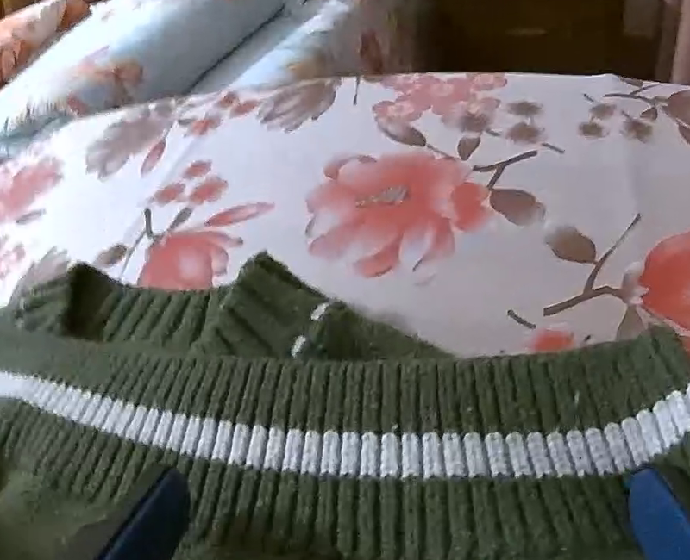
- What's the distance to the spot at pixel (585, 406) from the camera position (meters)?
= 0.109
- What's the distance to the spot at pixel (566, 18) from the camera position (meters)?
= 1.058
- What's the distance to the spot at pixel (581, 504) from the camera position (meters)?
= 0.096
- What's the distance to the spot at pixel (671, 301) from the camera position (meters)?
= 0.149
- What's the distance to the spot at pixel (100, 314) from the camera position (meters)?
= 0.201
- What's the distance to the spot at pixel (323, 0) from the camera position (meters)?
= 1.047
